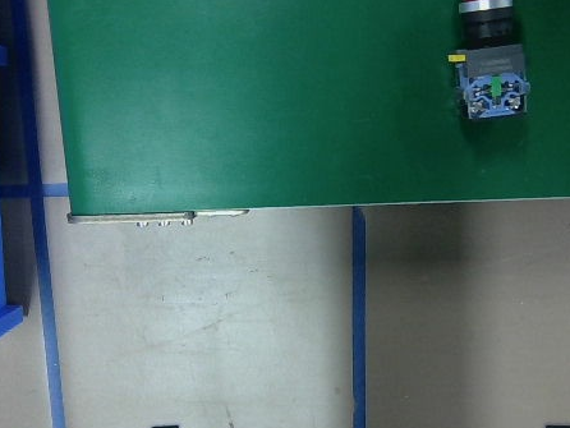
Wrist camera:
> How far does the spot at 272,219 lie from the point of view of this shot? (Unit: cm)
I'd estimate 44.8 centimeters.
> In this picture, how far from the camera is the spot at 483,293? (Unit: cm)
44.7 centimeters or so.
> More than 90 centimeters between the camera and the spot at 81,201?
Nope.
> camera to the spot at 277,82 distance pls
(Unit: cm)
Roughly 36.4 centimeters.
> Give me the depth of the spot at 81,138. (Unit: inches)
Its depth is about 14.8 inches.
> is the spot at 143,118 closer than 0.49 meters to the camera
Yep.
